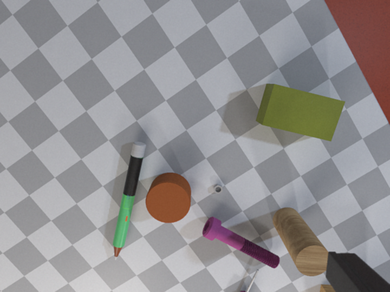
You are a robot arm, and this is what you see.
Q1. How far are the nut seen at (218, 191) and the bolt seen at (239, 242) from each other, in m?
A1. 0.062 m

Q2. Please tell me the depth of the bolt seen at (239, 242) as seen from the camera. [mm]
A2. 318 mm

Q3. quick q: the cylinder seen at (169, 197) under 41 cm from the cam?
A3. yes

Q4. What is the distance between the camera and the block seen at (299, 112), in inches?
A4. 10.7 in

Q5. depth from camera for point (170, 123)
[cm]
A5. 30.6 cm

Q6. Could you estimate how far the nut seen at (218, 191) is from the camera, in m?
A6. 0.321 m

